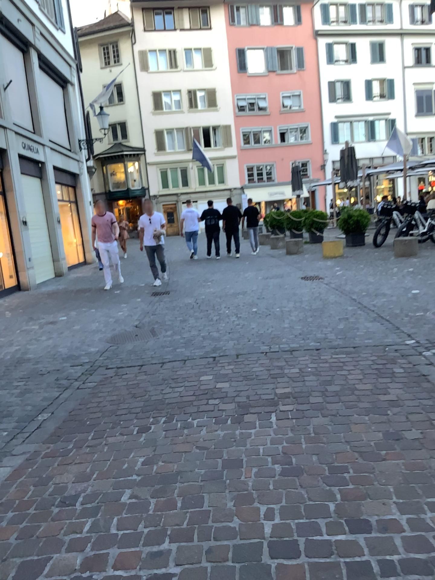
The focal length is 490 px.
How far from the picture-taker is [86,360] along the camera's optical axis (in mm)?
4711

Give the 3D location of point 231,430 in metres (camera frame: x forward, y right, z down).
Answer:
(2.80, 0.08, 0.85)

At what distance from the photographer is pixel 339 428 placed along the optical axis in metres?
2.68

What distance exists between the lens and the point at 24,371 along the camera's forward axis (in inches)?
179

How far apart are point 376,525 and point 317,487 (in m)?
0.33

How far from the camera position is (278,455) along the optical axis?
2445mm

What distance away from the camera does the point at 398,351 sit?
3.95m

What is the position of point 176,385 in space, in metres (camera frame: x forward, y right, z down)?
(3.71, -0.30, 0.78)

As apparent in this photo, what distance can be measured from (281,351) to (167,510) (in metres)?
2.33

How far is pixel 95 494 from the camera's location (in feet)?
7.57

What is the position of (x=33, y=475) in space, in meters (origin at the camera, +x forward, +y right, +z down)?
(2.58, -0.97, 1.02)

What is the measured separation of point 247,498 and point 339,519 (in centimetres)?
40

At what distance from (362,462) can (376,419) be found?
0.50 m

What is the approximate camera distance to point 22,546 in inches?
78.7

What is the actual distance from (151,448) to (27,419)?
1204mm

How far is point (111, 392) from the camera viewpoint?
3.75 metres

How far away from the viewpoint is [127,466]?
253 cm
